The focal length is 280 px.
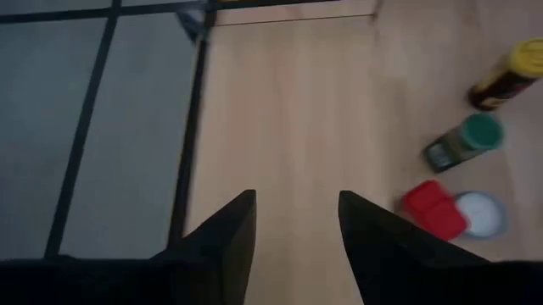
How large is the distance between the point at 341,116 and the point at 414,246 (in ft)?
0.766

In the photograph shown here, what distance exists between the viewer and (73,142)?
130.7cm

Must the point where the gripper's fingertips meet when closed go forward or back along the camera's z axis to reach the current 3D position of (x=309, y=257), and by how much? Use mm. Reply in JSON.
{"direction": "forward", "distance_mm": 138}

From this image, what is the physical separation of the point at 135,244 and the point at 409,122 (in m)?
1.152

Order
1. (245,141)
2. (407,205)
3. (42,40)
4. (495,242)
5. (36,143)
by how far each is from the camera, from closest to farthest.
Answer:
(245,141) < (407,205) < (495,242) < (36,143) < (42,40)

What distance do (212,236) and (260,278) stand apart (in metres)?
0.203

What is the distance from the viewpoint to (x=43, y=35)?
60.72 inches

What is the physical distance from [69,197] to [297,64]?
136.9 centimetres

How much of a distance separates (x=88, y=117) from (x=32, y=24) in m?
0.795

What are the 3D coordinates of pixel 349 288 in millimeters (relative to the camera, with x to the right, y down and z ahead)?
(66, 115, 236)

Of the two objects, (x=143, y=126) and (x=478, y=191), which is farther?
(x=143, y=126)

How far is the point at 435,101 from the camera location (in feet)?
1.402

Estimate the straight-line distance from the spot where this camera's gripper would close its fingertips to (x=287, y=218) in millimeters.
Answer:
157

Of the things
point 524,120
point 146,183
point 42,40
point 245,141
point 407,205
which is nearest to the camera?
point 245,141

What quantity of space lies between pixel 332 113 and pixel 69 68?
5.530 feet

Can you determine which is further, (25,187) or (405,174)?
(25,187)

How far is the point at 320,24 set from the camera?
32.2cm

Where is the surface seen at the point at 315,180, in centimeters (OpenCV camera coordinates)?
(4.1, 2.5, 26.8)

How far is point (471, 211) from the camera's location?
0.347m

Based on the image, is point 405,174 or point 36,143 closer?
point 405,174

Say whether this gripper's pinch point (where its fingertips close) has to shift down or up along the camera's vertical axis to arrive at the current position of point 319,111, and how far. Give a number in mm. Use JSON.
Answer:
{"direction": "up", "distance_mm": 65}

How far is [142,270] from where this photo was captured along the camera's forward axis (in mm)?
35

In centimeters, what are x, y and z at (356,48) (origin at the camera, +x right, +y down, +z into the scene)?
(9.3, -11.9, 30.6)

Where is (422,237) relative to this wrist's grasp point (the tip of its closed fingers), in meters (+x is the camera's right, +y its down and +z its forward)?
(0.026, 0.001, -0.042)

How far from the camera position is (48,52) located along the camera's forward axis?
149.9 cm

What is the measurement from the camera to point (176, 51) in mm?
1405

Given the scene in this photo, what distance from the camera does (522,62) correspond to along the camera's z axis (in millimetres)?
324
